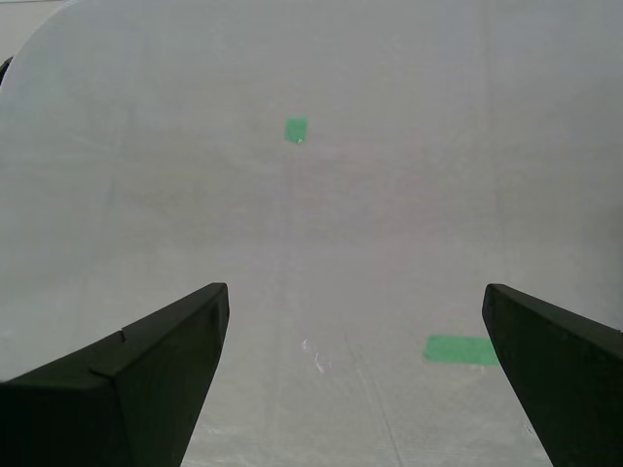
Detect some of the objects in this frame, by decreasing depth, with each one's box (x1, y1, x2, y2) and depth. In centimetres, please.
green tape piece: [285, 117, 308, 144], 34.8 cm
green tape piece: [424, 336, 499, 366], 27.7 cm

